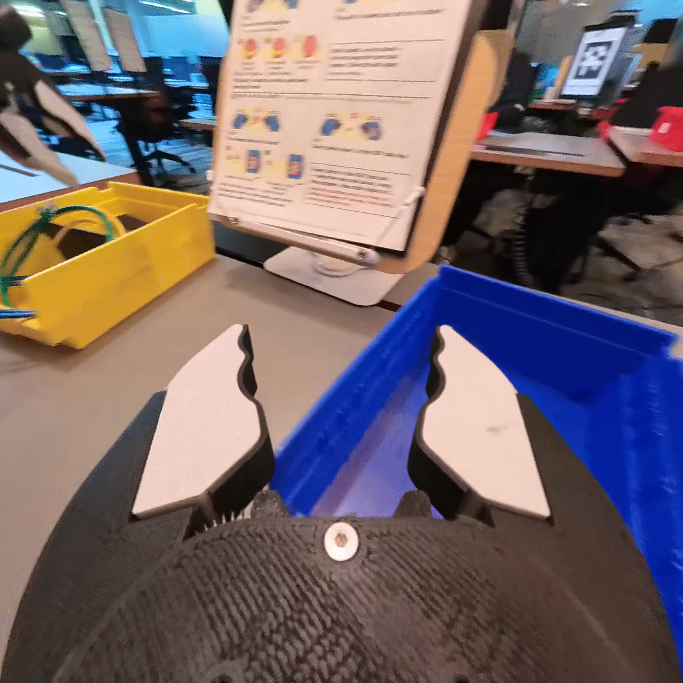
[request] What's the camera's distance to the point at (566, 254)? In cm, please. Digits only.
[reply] 160.6
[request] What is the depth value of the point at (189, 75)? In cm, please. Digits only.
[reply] 486.5
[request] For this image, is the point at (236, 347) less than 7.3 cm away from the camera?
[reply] No.
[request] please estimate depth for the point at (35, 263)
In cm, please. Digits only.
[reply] 43.3
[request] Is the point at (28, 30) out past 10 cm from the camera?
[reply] Yes.
